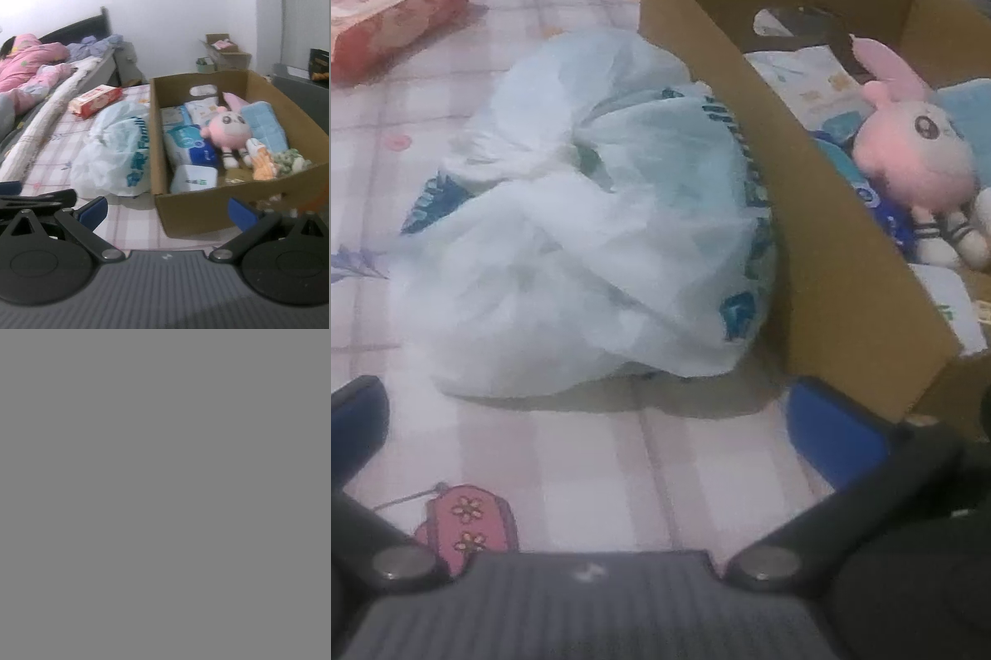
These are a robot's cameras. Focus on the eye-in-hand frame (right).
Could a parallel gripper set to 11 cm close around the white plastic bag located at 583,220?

No.

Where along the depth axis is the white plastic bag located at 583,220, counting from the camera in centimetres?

About 26.5 cm.

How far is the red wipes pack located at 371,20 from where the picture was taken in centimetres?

About 51.6 cm.

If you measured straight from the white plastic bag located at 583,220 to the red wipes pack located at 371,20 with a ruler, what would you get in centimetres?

About 37.4 cm.

